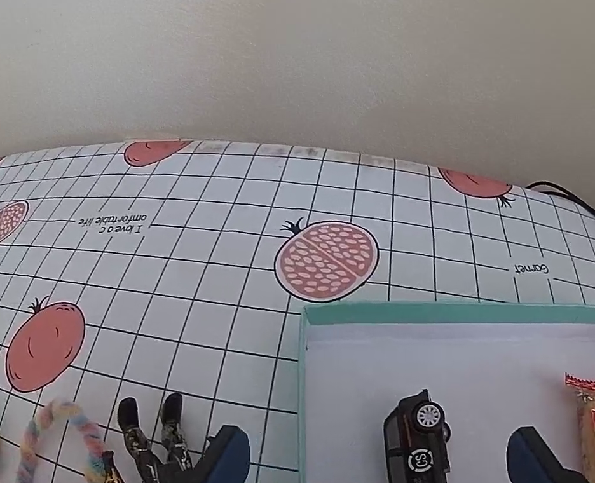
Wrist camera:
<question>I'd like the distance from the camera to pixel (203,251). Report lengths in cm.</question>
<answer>It's about 24.2 centimetres away.</answer>
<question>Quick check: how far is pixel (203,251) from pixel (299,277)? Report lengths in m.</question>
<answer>It comes to 0.066 metres.</answer>
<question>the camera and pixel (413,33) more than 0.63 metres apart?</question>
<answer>No</answer>
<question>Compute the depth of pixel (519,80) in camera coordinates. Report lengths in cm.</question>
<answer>It's about 26.8 centimetres away.</answer>
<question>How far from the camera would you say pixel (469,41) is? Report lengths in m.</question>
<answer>Around 0.270 metres.</answer>
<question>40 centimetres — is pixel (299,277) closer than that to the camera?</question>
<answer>Yes</answer>
